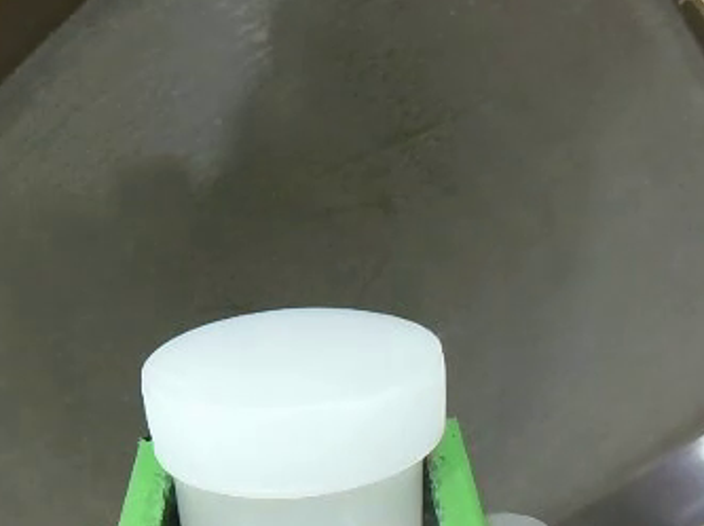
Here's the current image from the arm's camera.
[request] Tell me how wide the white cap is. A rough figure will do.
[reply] 5 centimeters
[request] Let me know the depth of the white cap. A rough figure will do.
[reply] 11 centimeters
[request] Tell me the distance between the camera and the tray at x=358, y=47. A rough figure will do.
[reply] 22 centimeters
